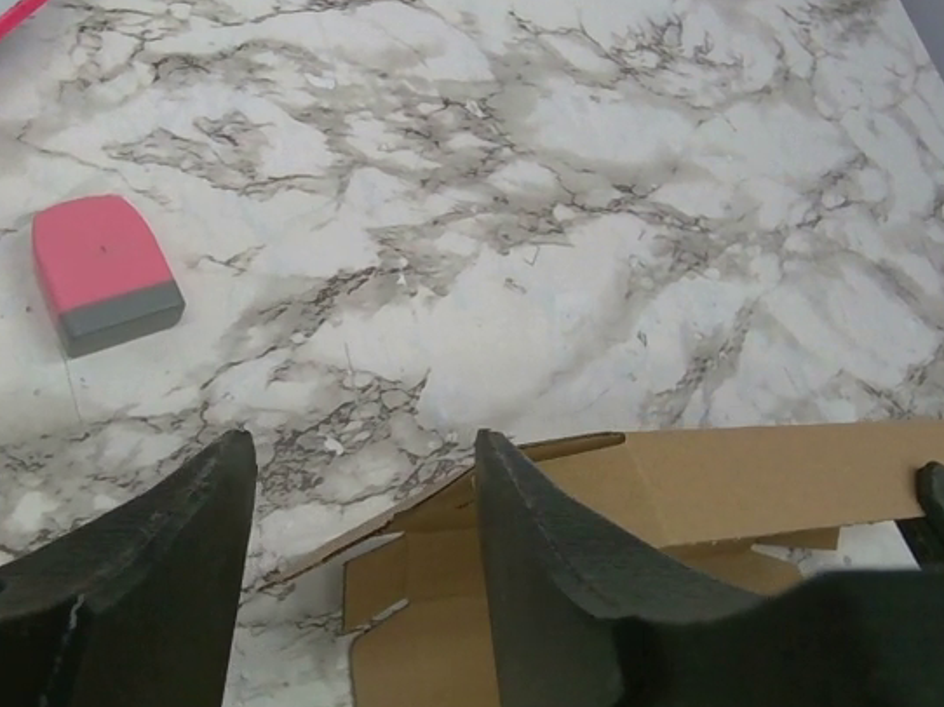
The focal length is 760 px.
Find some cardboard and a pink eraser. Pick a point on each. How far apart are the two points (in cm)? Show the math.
Cardboard: pixel (713, 491), depth ≈ 17.9 cm
Pink eraser: pixel (112, 291), depth ≈ 26.7 cm
Offset in the image plane ≈ 18.5 cm
Depth offset = 26.7 − 17.9 = 8.8 cm
Total distance = √(offset in the image plane² + depth offset²) = √(18.5² + 8.8²) = 20.5 cm
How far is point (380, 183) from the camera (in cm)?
36.0
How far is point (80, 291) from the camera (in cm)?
26.2
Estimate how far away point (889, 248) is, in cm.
52.7
